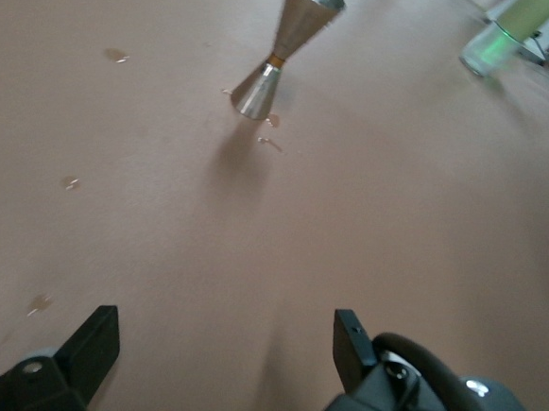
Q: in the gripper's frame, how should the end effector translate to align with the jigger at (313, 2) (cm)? 5.4 right / 18.1 up
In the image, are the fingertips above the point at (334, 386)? yes
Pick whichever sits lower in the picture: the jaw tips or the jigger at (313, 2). the jaw tips
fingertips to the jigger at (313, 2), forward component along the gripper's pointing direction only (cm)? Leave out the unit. 10.2
